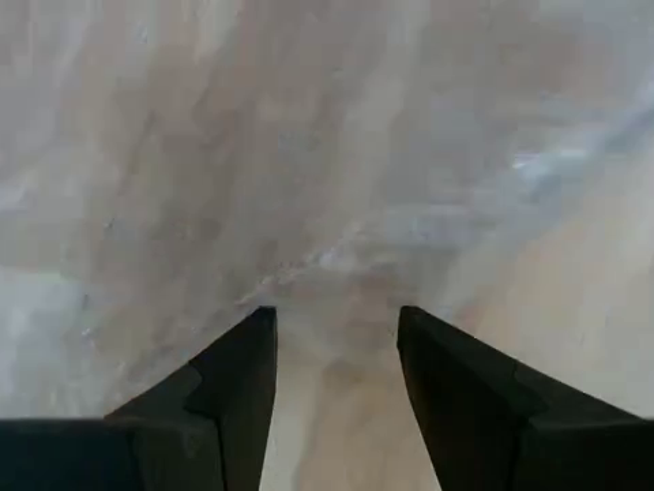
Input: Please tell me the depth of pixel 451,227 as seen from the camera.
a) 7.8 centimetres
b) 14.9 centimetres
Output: b
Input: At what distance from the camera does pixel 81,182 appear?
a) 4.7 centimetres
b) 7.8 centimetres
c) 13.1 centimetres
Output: c
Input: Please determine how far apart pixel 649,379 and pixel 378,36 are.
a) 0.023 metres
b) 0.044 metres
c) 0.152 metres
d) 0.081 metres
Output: c
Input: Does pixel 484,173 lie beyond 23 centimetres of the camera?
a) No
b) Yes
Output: a
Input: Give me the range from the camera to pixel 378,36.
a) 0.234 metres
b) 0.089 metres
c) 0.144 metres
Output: c
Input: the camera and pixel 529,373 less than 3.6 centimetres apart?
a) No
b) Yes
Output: a
